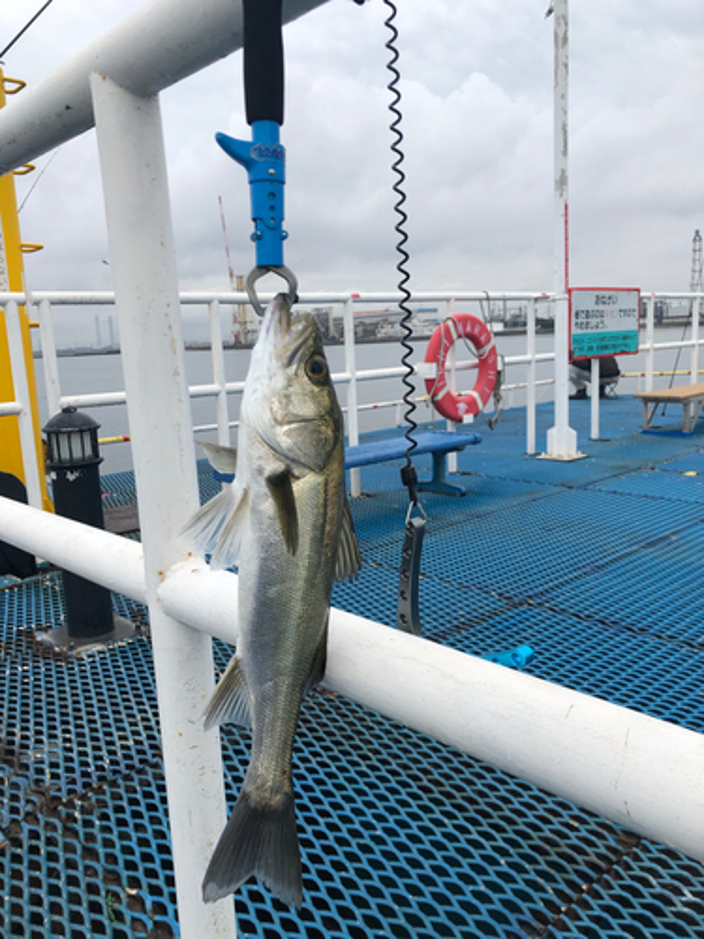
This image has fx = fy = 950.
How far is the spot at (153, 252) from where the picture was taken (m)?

Somewhere near 1.978 m.

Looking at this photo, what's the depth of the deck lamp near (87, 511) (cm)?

Around 366.6 cm.

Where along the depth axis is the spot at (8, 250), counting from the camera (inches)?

Somewhere near 183.8 in.

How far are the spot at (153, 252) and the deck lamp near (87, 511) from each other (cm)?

Roughly 189.6 cm in a straight line.

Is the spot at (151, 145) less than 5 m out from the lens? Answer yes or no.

Yes

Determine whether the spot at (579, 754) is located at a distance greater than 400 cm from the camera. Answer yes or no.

No

